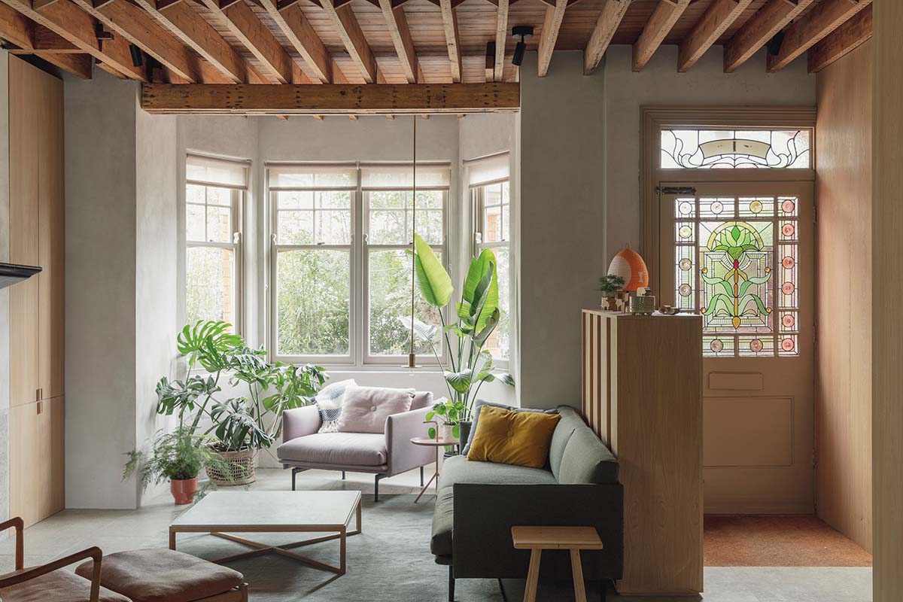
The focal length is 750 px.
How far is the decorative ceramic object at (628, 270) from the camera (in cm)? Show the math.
Edges: (629, 248), (629, 292)
Actual size ≈ 25.2 cm
Size in pixels = 292 - 248 = 44 px
Distance from the camera = focal length · actual size / size in pixels = 750 · 25.2 / 44 = 429.5 cm
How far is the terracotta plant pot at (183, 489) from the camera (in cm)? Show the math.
Edges: (170, 489), (197, 489)
Actual size ≈ 19.1 cm
Size in pixels = 197 - 170 = 27 px
Distance from the camera = focal length · actual size / size in pixels = 750 · 19.1 / 27 = 530.6 cm
